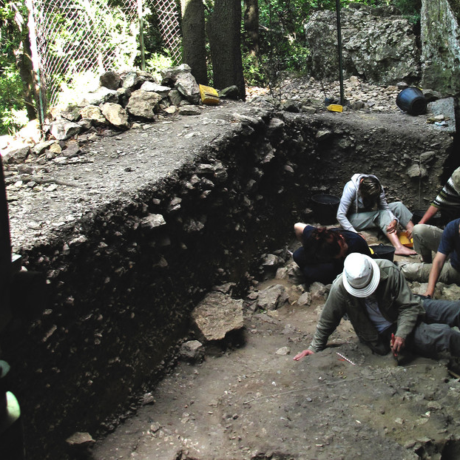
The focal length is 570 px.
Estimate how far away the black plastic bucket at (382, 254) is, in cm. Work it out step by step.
Endpoints: (369, 247), (394, 252)
Physical size ≈ 30.8 cm
Apparent size = √((394 − 369)² + (252 − 247)²) = 25 px
Distance from the camera = focal length × physical size ÷ apparent size = 570 × 30.8 ÷ 25 = 702.2 cm
